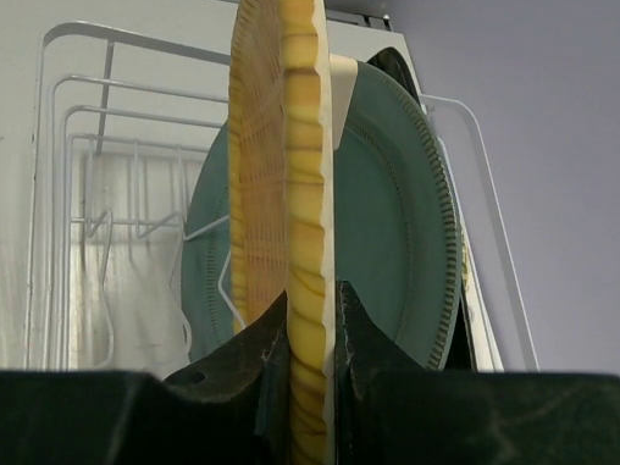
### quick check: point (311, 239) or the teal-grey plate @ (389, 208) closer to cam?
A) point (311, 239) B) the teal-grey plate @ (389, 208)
A)

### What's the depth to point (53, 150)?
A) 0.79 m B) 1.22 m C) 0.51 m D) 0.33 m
D)

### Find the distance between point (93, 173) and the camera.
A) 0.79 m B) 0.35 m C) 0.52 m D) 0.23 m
B)

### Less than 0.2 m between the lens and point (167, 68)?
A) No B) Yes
A)

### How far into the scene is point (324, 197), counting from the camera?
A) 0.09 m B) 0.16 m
A)

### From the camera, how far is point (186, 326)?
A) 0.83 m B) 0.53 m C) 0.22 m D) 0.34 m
D)

